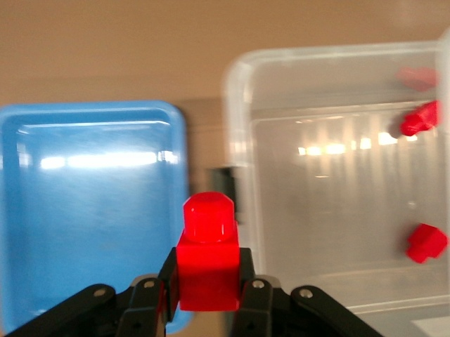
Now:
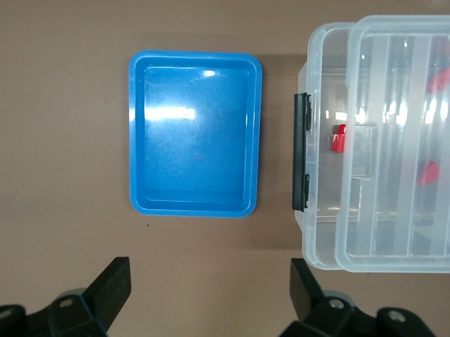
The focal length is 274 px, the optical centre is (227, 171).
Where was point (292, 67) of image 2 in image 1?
hidden
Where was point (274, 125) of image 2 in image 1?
hidden
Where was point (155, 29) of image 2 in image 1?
[32, 75]
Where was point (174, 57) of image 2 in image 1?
[56, 111]
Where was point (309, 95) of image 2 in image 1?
[231, 170]
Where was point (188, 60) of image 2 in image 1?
[76, 114]
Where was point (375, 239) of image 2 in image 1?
out of view
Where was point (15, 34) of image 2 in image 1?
out of view
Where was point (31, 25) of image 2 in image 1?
out of view
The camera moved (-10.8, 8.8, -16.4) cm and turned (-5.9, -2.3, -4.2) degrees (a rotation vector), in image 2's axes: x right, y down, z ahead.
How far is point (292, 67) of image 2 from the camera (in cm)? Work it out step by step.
Same point in image 1: hidden, so can't triangulate
Estimated depth ≈ 56.2 cm
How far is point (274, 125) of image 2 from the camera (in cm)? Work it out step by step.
Same point in image 1: hidden, so can't triangulate
Estimated depth ≈ 57.8 cm
